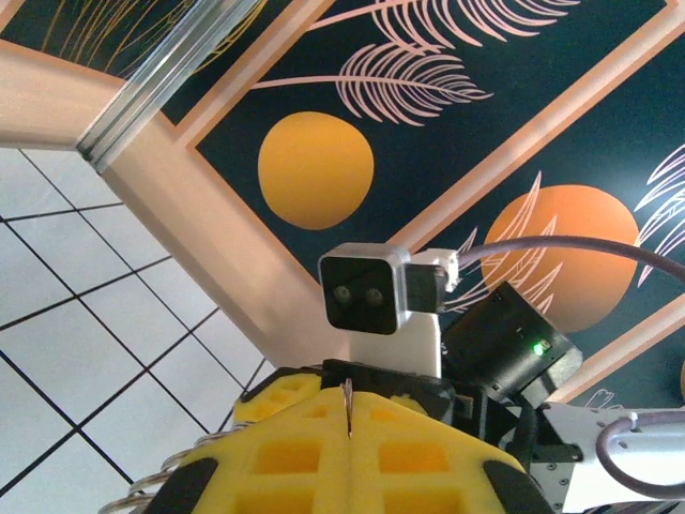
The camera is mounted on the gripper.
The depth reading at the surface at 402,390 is 194 millimetres.
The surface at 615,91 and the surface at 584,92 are 41 millimetres apart.
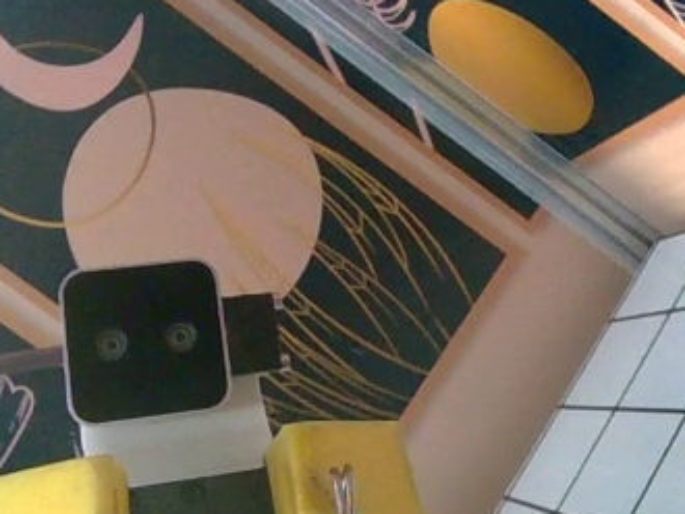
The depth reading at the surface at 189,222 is 802 millimetres.
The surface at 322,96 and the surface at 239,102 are 86 millimetres apart.
